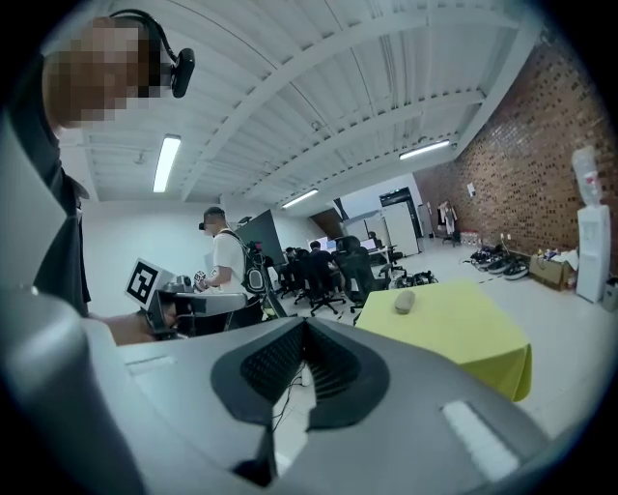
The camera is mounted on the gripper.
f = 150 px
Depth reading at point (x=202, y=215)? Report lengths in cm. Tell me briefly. 277cm from the camera.
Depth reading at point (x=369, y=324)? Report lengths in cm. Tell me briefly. 56cm from the camera.
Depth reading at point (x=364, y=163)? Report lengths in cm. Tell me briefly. 340cm from the camera.
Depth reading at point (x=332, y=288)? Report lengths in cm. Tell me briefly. 220cm from the camera.
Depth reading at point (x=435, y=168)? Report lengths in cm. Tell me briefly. 396cm from the camera.
